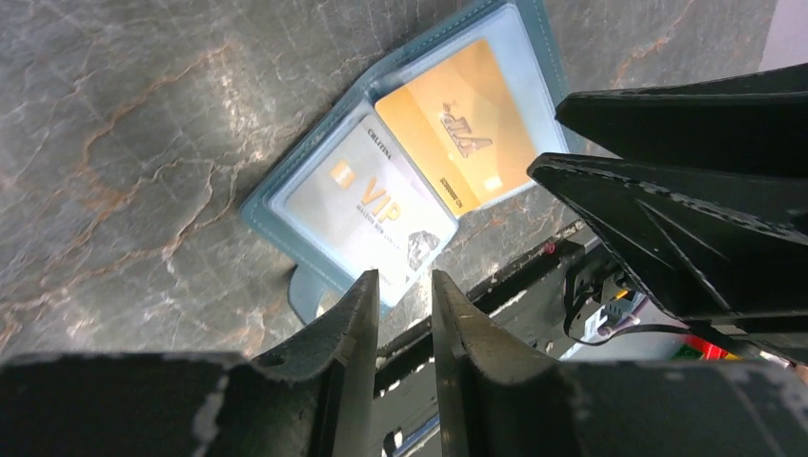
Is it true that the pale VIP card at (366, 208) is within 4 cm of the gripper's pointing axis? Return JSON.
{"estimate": true}
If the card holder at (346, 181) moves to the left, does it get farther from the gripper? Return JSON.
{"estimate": true}
